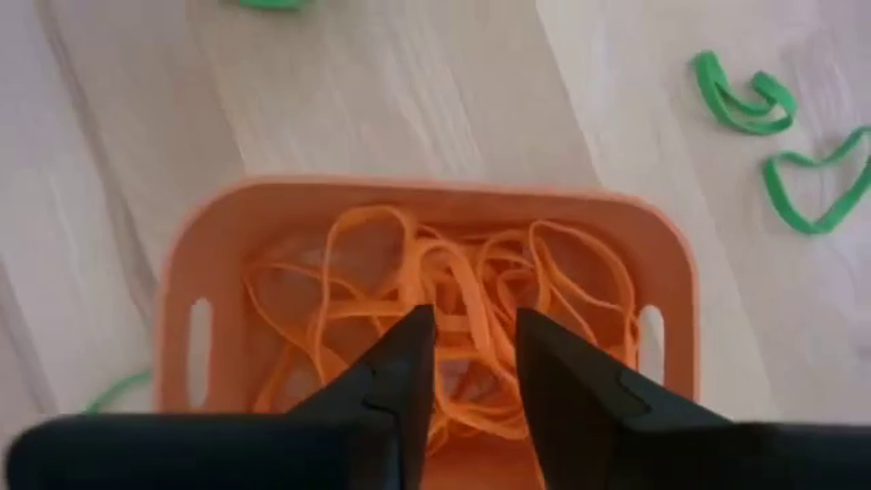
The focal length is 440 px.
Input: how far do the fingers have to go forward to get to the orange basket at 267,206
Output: It's 4.2cm.
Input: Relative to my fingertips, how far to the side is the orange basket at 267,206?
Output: It's 6.5cm left.
